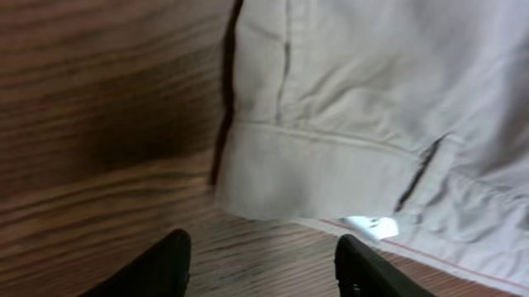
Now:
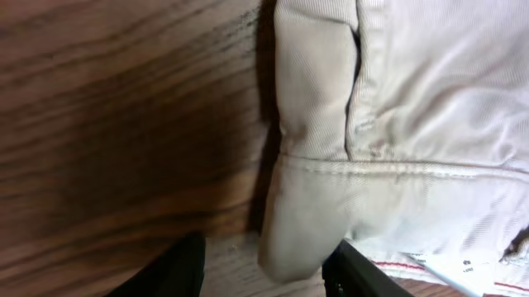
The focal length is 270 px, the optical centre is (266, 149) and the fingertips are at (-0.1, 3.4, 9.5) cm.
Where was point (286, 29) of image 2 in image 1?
[242, 38]
